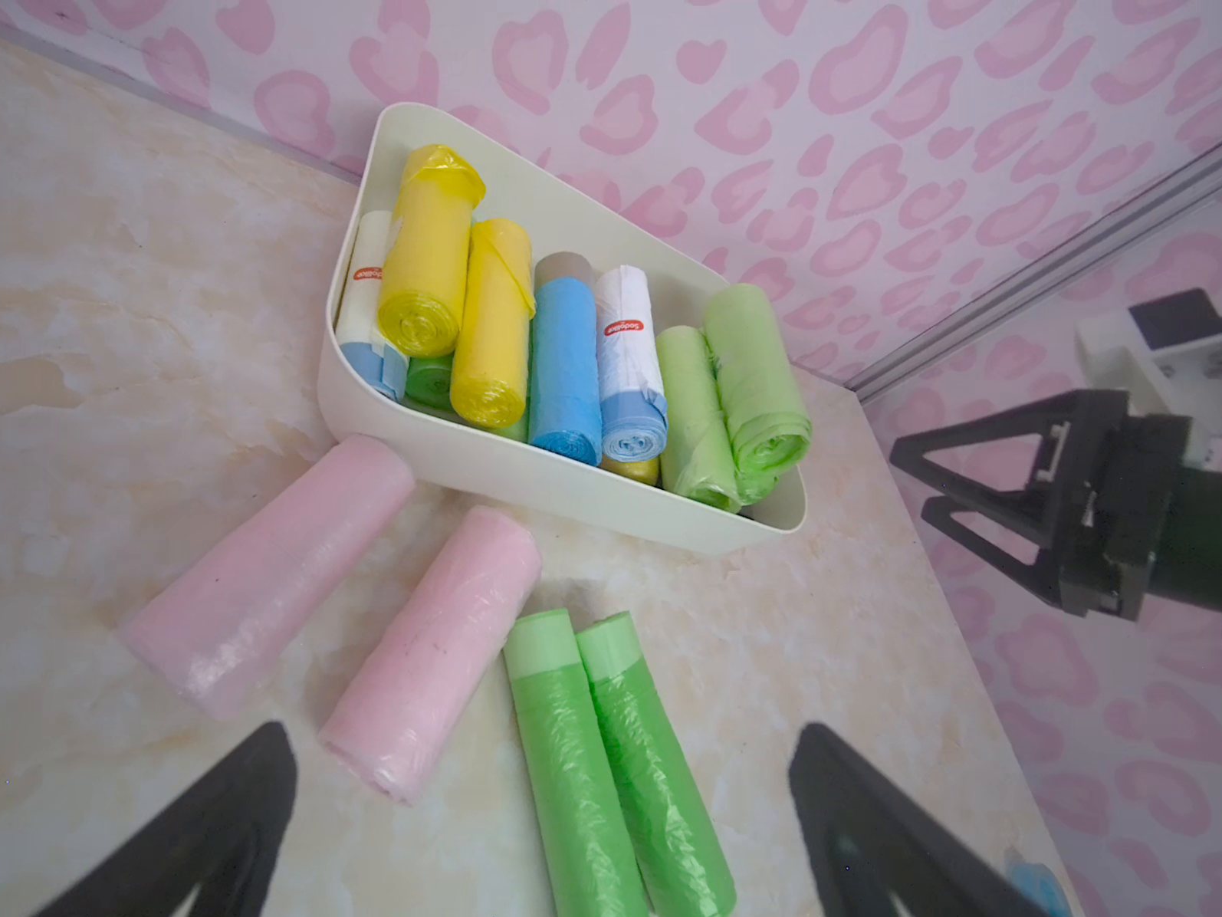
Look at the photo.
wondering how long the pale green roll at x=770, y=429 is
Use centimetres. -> 13.8
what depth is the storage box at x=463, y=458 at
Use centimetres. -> 28.0
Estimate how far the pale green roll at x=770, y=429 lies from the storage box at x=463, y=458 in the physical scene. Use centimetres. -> 19.3
